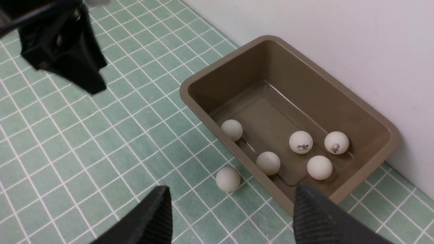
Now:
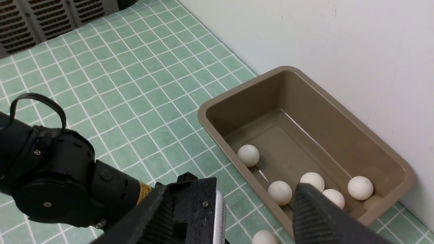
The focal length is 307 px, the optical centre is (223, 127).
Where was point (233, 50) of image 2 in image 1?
[212, 23]
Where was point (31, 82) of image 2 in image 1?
[5, 73]
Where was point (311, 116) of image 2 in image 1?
[295, 85]
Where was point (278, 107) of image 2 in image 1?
[262, 79]
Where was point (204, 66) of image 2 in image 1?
[183, 42]
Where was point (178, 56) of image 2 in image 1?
[155, 34]
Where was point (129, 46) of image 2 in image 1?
[104, 28]
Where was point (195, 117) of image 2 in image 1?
[178, 95]
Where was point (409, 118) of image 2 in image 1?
[391, 78]
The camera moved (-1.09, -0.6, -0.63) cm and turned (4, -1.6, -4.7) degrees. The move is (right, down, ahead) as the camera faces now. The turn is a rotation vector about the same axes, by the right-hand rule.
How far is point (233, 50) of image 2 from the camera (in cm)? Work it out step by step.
Same point in image 1: (212, 23)
Lens distortion: small
With the camera's turn undone = (212, 23) rotated by (-4, 1.6, 4.7) degrees = (228, 46)
Parallax in x = 228 - 233 = -5 px, too small to triangulate
Estimated depth ≈ 75.3 cm
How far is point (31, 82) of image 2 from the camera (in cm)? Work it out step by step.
Same point in image 1: (5, 73)
Lens distortion: small
With the camera's turn undone = (5, 73) rotated by (-4, 1.6, 4.7) degrees = (24, 79)
Parallax in x = 24 - 31 = -7 px, too small to triangulate
Estimated depth ≈ 65.4 cm
